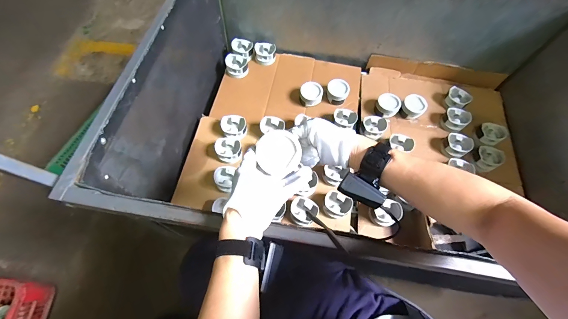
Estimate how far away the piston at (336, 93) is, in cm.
92.3
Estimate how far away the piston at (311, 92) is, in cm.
91.4
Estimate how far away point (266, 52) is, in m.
0.977
